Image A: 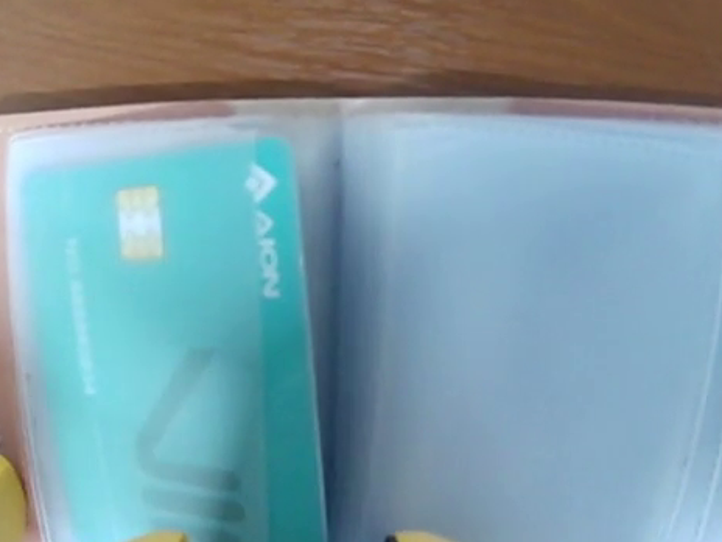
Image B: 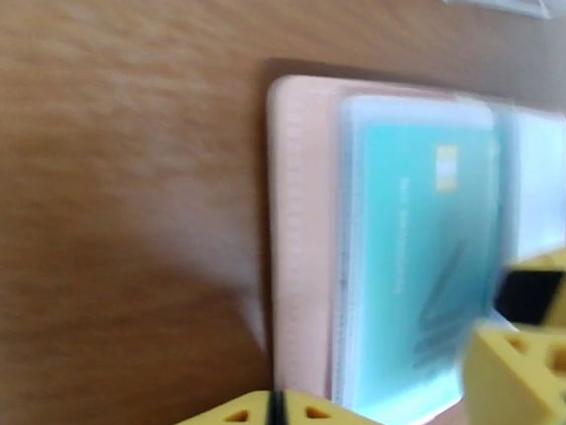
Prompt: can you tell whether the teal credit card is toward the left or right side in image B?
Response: right

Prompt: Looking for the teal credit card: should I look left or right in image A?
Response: left

